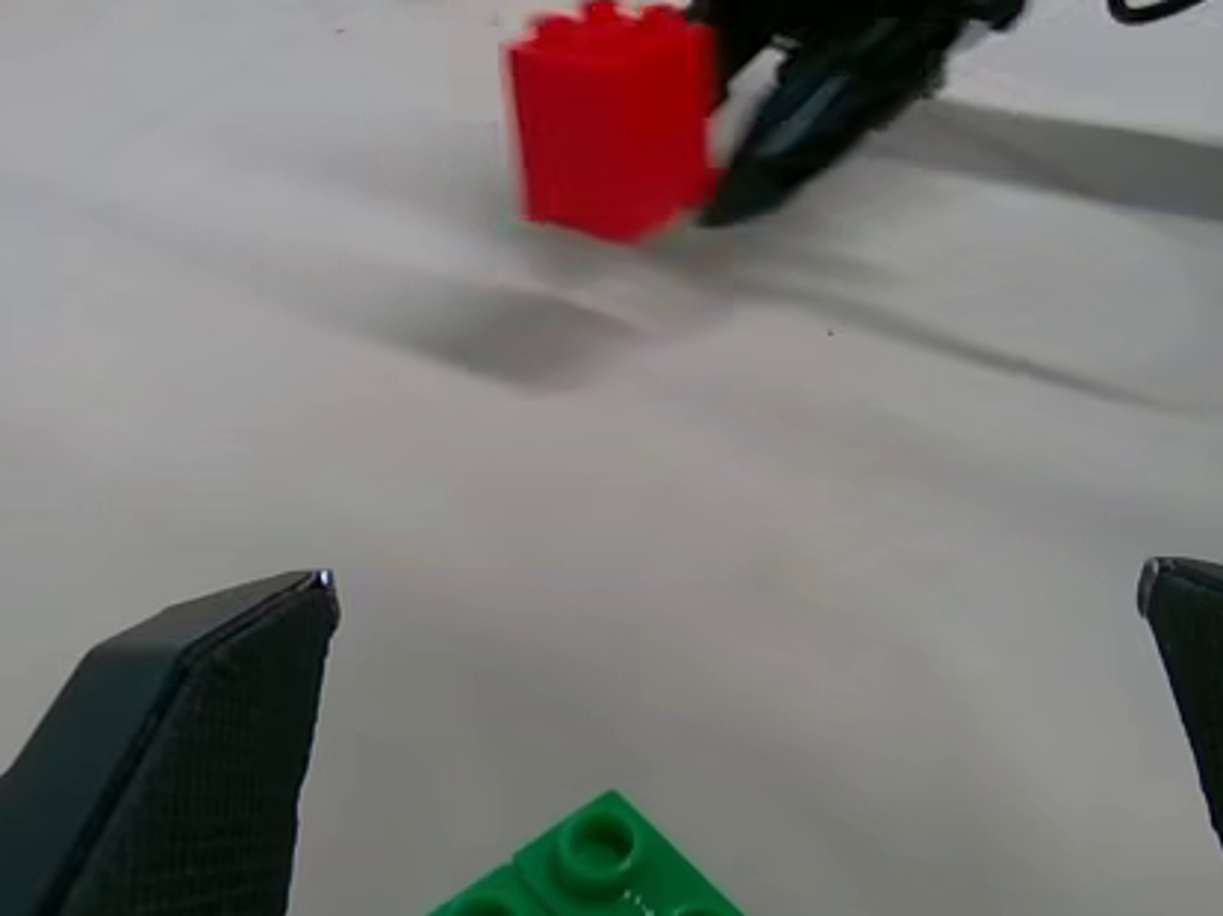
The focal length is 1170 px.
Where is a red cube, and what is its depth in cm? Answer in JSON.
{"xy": [617, 116], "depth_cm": 23.7}
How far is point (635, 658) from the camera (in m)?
0.205
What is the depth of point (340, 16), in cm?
50.2
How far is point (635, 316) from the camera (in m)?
0.297
